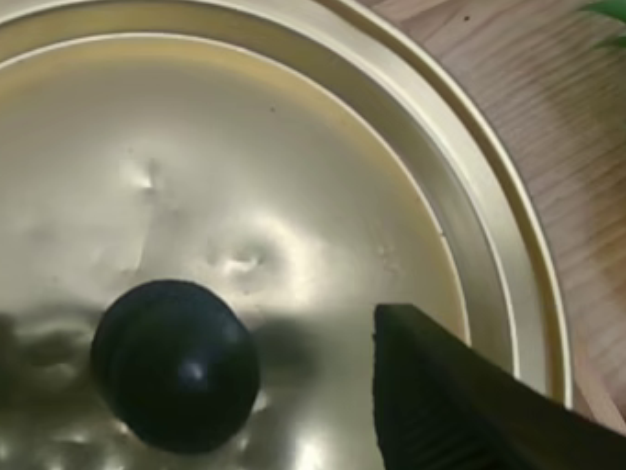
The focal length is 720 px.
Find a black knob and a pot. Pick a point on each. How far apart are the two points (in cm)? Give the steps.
Black knob: at (177, 364), depth ~ 10.8 cm
Pot: at (320, 186), depth ~ 15.2 cm
Offset in the image plane ~ 3.6 cm
Depth offset = 15.2 - 10.8 = 4.4 cm
Distance = sqrt(offset in the image plane**2 + depth offset**2) = sqrt(3.6**2 + 4.4**2) = 5.7 cm
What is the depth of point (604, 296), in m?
0.234
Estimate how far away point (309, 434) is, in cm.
13.8
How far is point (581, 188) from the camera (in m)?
0.240
